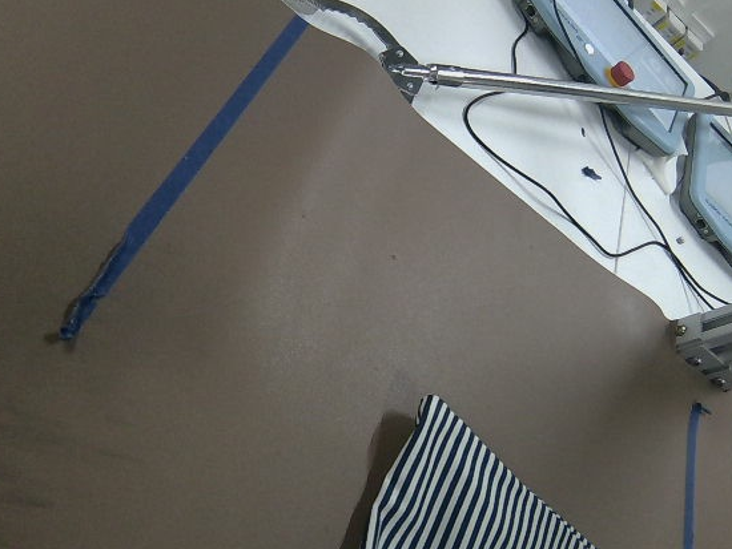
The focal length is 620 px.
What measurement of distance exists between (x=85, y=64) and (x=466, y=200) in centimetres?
23.9

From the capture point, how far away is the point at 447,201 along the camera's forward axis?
1.338 ft

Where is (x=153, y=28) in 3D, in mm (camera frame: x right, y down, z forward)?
(-113, -132, 335)

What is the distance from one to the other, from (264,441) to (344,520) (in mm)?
53

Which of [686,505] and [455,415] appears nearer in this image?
[455,415]

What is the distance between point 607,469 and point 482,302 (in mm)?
135

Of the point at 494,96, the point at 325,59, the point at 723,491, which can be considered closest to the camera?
the point at 325,59

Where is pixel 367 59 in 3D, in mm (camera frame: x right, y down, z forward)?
(1, -144, 414)

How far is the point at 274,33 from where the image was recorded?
0.380 metres

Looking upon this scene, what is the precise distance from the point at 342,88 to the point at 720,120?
769 millimetres

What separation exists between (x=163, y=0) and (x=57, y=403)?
22.5 centimetres

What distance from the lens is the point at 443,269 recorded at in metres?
0.382

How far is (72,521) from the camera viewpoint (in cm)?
23.2

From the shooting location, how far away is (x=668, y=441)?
0.434m

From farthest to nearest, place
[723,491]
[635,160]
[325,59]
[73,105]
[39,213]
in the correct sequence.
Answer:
[635,160]
[723,491]
[325,59]
[73,105]
[39,213]

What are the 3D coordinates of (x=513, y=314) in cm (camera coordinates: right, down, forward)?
(9.6, 2.6, 40.0)

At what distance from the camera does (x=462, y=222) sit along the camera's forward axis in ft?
1.336

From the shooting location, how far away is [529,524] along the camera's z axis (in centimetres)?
33.4

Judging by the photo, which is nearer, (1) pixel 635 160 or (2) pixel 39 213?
(2) pixel 39 213

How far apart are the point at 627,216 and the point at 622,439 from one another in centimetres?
39.0

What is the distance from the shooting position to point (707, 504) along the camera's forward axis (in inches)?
16.93

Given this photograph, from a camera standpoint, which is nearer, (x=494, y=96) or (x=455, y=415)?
(x=455, y=415)

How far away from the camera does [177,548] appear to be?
9.70 inches
